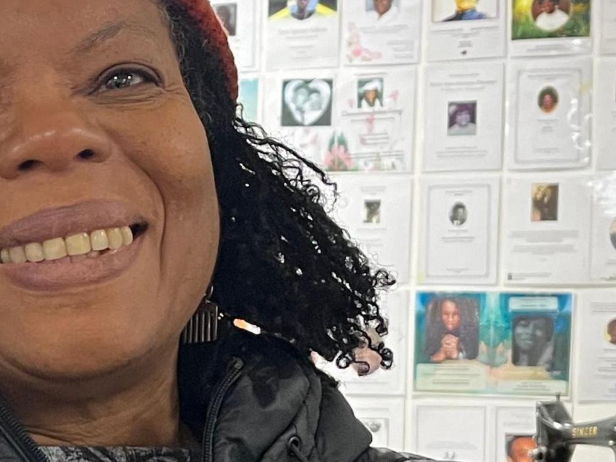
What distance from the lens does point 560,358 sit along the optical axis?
335cm

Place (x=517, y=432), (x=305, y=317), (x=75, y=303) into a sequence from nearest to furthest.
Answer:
(x=75, y=303), (x=305, y=317), (x=517, y=432)

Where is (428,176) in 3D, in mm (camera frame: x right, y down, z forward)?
(288, -129, 3479)

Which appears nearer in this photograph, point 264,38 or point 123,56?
point 123,56

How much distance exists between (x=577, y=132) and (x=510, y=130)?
16 cm

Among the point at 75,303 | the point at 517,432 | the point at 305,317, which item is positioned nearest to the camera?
the point at 75,303

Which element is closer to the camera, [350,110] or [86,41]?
[86,41]

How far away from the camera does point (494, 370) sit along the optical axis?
3391 millimetres

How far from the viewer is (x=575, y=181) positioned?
339 centimetres

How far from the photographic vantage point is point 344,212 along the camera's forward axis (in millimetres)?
3534

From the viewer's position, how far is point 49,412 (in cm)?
109

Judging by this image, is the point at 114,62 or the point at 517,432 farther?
the point at 517,432

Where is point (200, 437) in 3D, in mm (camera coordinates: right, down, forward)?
(-89, 171, 1194)

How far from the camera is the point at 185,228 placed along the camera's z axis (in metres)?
1.11

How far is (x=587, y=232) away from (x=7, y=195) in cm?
249

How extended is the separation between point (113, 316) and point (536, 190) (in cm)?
247

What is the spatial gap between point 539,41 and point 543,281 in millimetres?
563

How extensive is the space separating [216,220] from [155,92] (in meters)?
0.11

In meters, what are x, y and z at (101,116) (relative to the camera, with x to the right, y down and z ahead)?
(-0.15, -0.08, 1.07)

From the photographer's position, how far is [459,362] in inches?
135

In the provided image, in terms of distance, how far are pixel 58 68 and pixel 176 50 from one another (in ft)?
0.52

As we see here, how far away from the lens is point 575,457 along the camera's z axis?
130 inches

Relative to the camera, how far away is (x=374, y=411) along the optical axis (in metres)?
3.48
